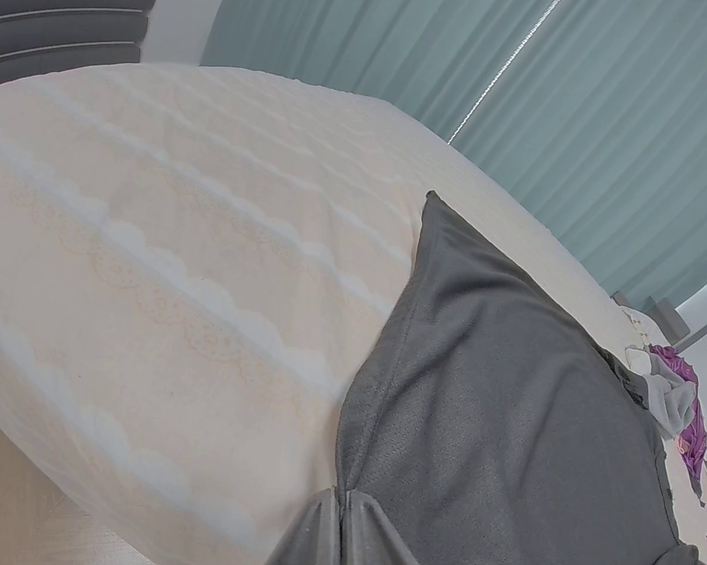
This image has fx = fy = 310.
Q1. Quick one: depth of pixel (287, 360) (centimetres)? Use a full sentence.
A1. The distance from the camera to pixel (287, 360) comes out to 13.6 cm.

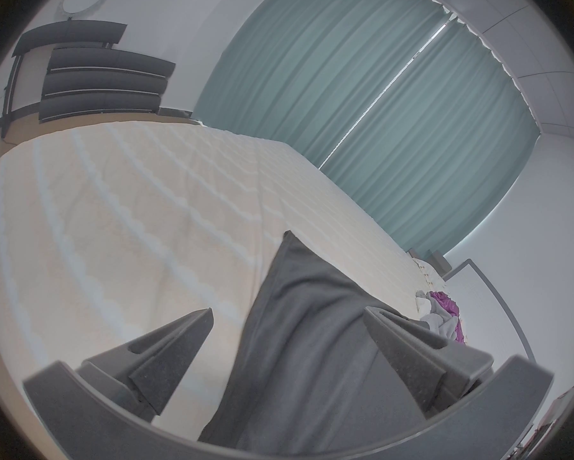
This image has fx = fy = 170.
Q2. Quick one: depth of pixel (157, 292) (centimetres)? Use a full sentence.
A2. The distance from the camera to pixel (157, 292) comes out to 12.3 cm.

